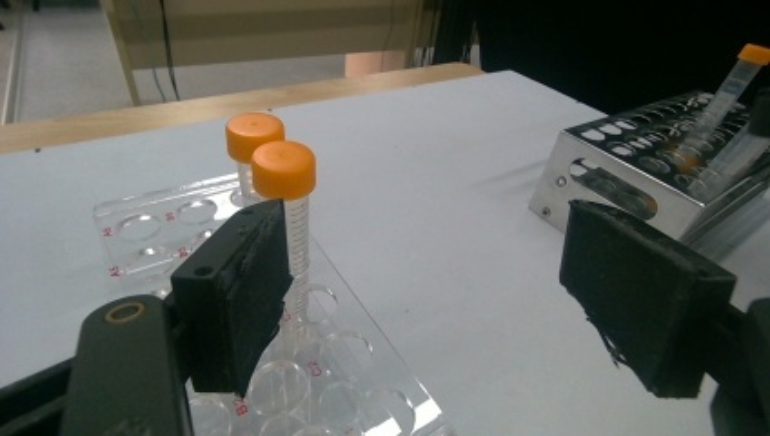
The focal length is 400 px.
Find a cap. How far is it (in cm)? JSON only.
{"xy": [255, 129], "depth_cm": 14.1}
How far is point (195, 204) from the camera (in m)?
0.182
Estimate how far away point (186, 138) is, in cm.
35.8
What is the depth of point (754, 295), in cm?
28.3
